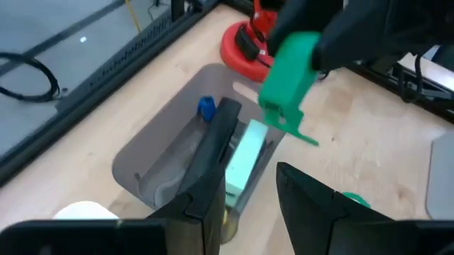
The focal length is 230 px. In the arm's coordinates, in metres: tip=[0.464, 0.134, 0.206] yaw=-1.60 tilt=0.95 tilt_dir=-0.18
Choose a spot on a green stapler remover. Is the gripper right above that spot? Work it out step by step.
Green stapler remover: at (288, 78)
Spot straight below the gripper: (204, 236)
Gap right in the picture ~ 0.006 m
Gap up in the picture ~ 0.024 m
Picture right, in the arm's axes = (cos(yaw), sin(yaw)) = (cos(-1.60), sin(-1.60)) = (-0.029, -1.000)
Picture up, in the arm's axes = (-sin(yaw), cos(yaw)) = (1.000, -0.029)
Move = gap right * picture right + gap up * picture up = 0.006 * (-0.029, -1.000) + 0.024 * (1.000, -0.029) = (0.024, -0.007) m
Target = tip + move = (0.464, 0.134) + (0.024, -0.007) = (0.488, 0.127) m
Distance to move = sqrt(0.024**2 + (-0.007)**2) = 0.025 m
Lined up (within 0.02 m)? 0.025 >= 0.02, so no
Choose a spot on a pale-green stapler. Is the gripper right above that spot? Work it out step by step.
Pale-green stapler: at (242, 157)
Spot straight below the gripper: (204, 236)
Gap right in the picture ~ 0.035 m
Gap up in the picture ~ 0.081 m
Picture right, in the arm's axes = (cos(yaw), sin(yaw)) = (cos(-1.60), sin(-1.60)) = (-0.029, -1.000)
Picture up, in the arm's axes = (-sin(yaw), cos(yaw)) = (1.000, -0.029)
Move = gap right * picture right + gap up * picture up = 0.035 * (-0.029, -1.000) + 0.081 * (1.000, -0.029) = (0.080, -0.037) m
Target = tip + move = (0.464, 0.134) + (0.080, -0.037) = (0.544, 0.097) m
Distance to move = sqrt(0.080**2 + (-0.037)**2) = 0.088 m
Lined up (within 0.02 m)? 0.088 >= 0.02, so no
